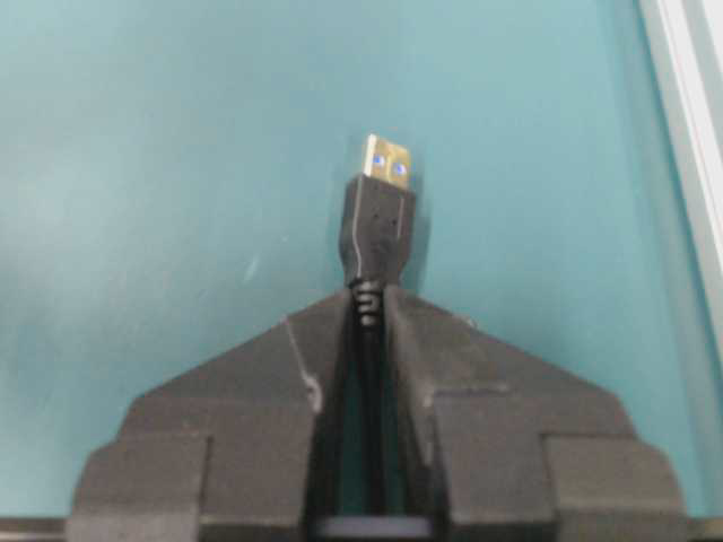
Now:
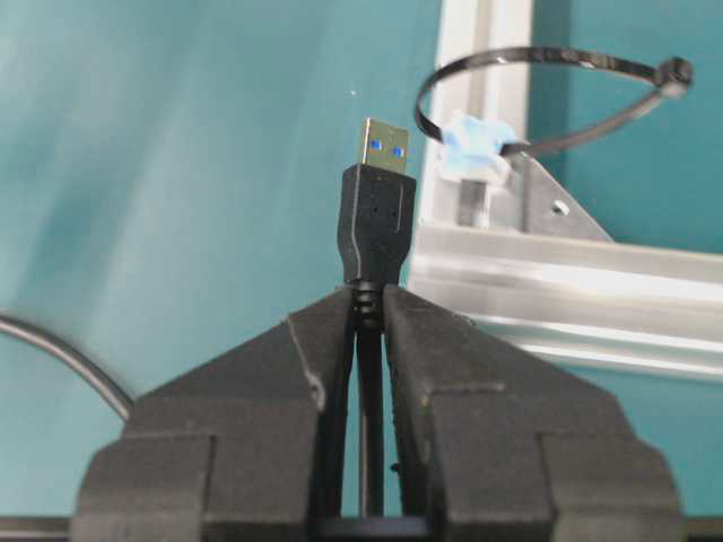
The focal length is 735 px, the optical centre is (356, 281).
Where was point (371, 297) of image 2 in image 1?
moved
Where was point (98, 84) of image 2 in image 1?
out of view
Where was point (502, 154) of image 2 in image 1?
out of view
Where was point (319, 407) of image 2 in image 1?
on the gripper
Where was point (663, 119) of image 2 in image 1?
out of view
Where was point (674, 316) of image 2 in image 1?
out of view
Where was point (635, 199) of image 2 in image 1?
out of view
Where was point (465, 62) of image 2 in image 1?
out of view
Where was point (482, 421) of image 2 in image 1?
on the gripper
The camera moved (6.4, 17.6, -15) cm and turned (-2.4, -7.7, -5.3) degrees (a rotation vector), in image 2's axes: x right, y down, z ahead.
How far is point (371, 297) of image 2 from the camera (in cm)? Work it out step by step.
Same point in image 1: it moved, so can't triangulate
Depth ≈ 14.4 cm
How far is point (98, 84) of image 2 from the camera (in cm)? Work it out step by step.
Same point in image 1: out of view, so can't triangulate
Depth ≈ 27.2 cm
